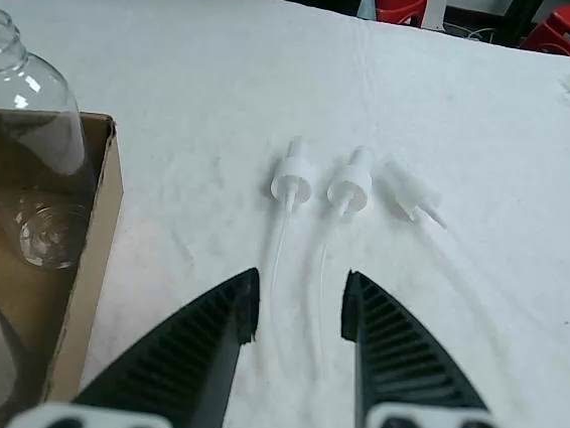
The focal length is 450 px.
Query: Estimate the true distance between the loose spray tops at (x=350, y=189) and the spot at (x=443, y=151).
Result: 0.092 m
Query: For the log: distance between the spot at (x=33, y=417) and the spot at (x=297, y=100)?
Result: 0.281 m
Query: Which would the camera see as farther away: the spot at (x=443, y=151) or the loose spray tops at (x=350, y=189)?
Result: the spot at (x=443, y=151)
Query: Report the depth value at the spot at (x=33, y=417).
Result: 0.073 m
